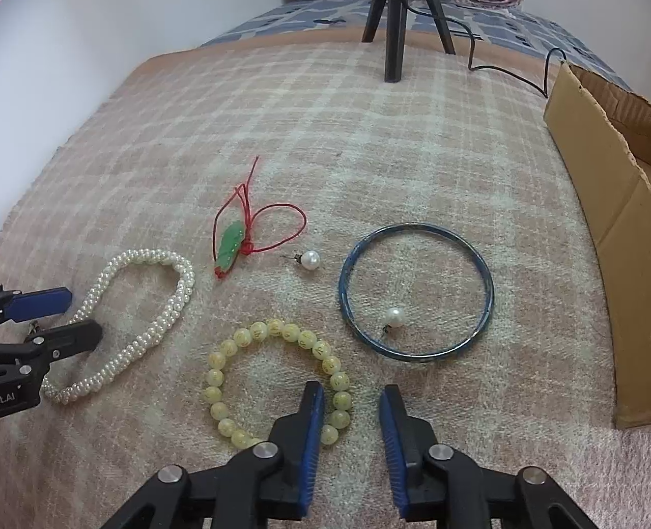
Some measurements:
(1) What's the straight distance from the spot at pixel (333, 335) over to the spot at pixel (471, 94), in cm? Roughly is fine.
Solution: 25 centimetres
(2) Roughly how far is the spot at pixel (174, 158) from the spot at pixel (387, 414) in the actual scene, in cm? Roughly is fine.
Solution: 24 centimetres
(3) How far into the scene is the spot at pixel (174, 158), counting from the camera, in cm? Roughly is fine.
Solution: 23 centimetres
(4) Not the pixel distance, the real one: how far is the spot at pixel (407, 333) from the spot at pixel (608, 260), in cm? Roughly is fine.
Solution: 12 centimetres
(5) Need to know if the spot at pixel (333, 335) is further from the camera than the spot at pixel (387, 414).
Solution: yes
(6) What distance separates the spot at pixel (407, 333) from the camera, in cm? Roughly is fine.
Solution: 12 centimetres
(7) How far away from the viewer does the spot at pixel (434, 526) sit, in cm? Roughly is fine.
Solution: 8 centimetres
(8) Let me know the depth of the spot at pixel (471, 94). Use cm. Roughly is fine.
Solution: 24 centimetres
